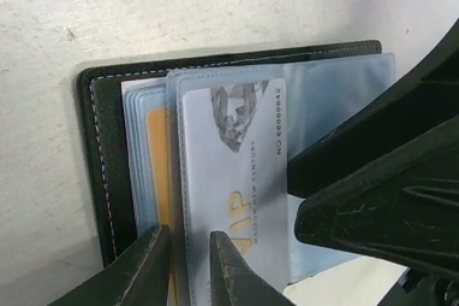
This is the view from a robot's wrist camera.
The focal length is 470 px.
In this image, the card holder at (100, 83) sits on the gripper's left.
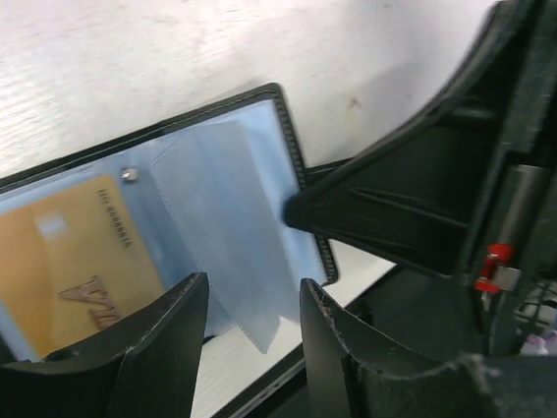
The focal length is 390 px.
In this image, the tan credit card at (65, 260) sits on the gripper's left.
